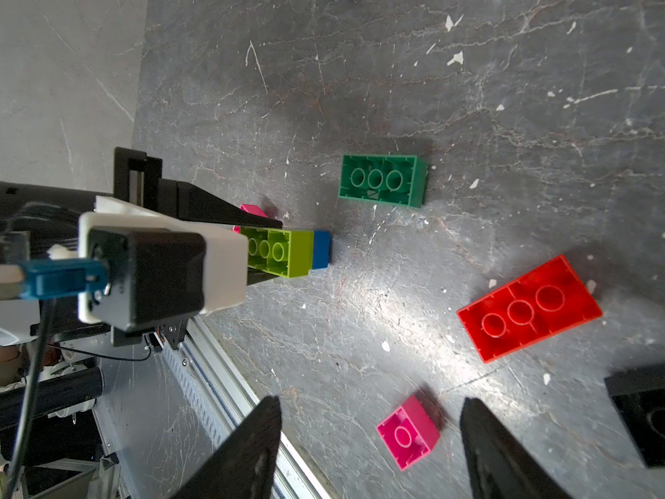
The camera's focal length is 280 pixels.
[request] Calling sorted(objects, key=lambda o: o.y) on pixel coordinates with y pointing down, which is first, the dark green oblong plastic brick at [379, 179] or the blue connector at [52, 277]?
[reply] the dark green oblong plastic brick
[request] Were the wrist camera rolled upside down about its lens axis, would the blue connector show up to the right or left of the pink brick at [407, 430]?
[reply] right
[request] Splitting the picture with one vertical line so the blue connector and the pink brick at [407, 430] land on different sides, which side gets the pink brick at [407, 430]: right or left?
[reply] right
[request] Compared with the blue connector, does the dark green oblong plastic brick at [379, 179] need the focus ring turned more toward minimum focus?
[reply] no
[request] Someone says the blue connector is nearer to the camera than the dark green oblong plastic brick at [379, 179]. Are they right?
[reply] yes
